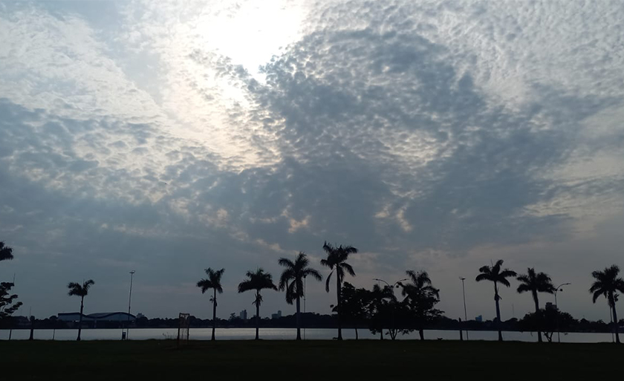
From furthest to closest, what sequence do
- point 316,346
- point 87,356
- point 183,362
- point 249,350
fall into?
point 316,346 → point 249,350 → point 87,356 → point 183,362

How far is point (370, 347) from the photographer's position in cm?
5538

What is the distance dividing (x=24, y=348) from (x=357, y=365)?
4066 cm

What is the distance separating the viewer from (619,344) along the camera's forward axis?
243ft

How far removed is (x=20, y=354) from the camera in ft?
143

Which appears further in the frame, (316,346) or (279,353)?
(316,346)

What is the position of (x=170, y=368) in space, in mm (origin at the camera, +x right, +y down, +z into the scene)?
(-8196, 10283, 30078)

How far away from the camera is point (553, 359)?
39.6m

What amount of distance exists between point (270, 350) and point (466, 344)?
29.7 m

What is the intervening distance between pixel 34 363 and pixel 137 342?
44.0 metres

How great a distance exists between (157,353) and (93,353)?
6524mm

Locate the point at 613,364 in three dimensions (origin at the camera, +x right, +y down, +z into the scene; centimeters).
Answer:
(2024, 1165, 3481)

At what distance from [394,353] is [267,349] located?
13751 millimetres

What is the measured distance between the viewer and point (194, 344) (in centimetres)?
6097

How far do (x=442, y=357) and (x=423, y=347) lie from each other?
752 inches

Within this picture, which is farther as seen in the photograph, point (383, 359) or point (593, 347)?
point (593, 347)

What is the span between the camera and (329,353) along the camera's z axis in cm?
4562

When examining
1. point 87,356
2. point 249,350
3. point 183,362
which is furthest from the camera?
point 249,350

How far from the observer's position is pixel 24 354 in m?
43.6

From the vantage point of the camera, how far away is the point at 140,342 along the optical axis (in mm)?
71812

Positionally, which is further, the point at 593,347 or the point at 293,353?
the point at 593,347

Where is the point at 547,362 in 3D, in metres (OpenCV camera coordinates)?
(16.45, 12.01, 36.34)

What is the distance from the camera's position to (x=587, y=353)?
48281 mm
